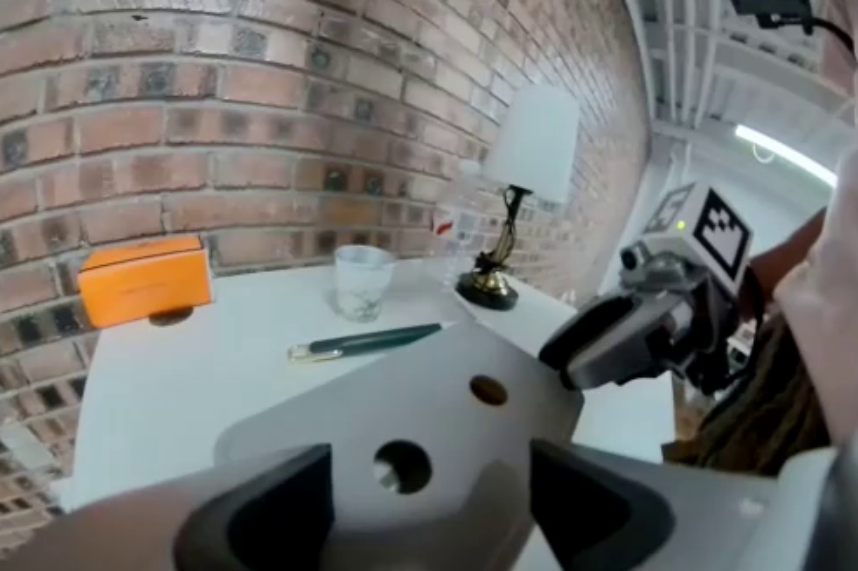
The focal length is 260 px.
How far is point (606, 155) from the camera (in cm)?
125.3
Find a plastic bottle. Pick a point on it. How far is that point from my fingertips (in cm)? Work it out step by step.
Where the fingertips would meet: pixel (438, 441), depth ~ 11.0 cm
Plastic bottle: pixel (456, 211), depth ~ 37.1 cm
Ahead = object depth - fingertip depth = 37.1 - 11.0 = 26.1 cm
Right of the fingertips ~ 4.6 cm
Down from the fingertips ~ -21.7 cm
Straight-line distance = sqrt(ahead**2 + right**2 + down**2) = sqrt(26.1**2 + 4.6**2 + (-21.7)**2) = 34.3 cm
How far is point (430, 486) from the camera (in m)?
0.10
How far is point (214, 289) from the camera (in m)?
0.32
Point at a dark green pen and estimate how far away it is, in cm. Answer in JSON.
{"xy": [326, 350], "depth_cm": 25.6}
